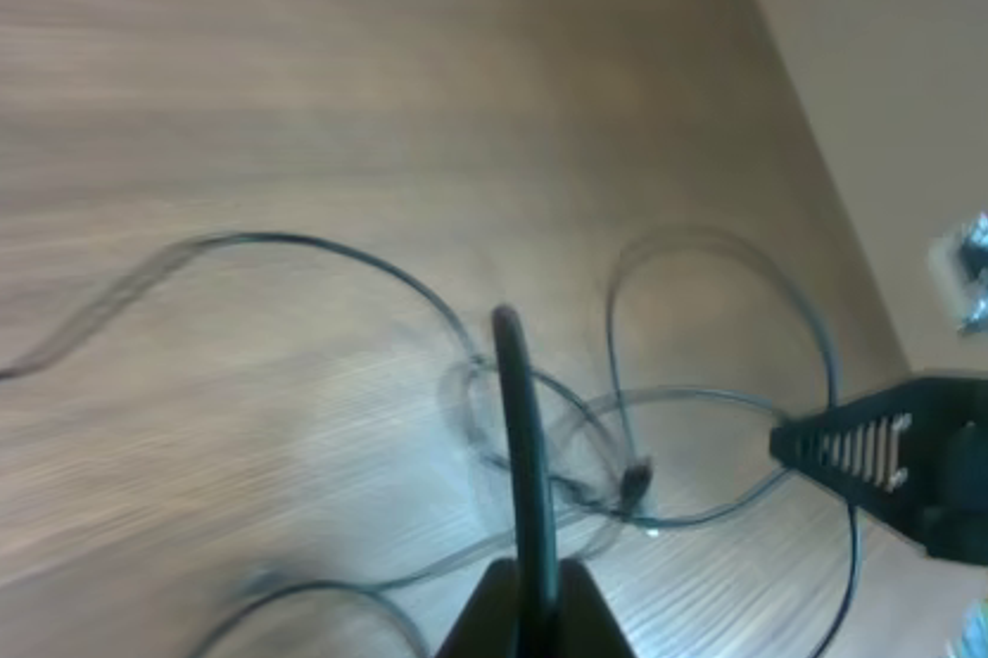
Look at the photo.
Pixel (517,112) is 0.0 centimetres above the table.
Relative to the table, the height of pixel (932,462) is 25.1 centimetres.
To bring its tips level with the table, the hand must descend 30.0 centimetres.
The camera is 37.8 centimetres above the table.
